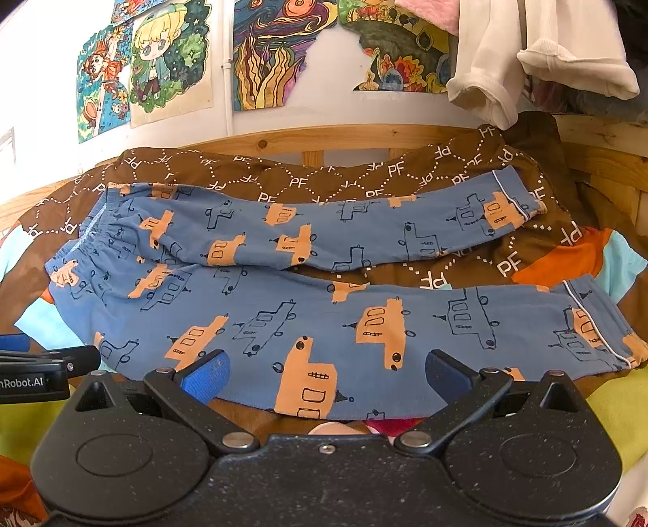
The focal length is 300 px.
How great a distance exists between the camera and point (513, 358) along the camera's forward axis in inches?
7.68

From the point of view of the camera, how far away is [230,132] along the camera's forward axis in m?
0.656

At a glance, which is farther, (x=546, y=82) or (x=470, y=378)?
(x=546, y=82)

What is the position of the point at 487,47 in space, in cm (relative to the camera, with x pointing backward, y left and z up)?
(-30.0, -23.2, 34.1)

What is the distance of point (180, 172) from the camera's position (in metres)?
0.507

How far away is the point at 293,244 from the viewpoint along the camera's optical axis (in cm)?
37.0

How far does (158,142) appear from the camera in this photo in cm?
66.4

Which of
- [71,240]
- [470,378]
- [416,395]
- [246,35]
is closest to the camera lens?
[470,378]

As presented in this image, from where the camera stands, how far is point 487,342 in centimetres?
22.2

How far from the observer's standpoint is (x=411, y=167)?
53.5cm

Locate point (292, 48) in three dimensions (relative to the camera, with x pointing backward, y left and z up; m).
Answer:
(-0.563, 0.086, 0.546)

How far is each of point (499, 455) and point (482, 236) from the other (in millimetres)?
332

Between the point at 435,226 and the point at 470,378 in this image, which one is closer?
the point at 470,378

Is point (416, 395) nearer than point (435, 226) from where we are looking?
Yes

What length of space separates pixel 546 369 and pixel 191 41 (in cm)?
92.8

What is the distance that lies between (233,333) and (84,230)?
1.046 feet

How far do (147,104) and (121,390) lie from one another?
85.7 cm

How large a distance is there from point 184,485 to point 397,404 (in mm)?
171

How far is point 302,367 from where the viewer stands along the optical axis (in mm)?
225

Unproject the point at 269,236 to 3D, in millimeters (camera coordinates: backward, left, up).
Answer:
(-387, 76, 56)

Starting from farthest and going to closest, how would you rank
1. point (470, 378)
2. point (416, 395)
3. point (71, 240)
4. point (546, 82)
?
point (546, 82), point (71, 240), point (416, 395), point (470, 378)

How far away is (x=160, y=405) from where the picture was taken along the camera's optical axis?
7.1 cm

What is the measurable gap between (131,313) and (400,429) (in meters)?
0.315
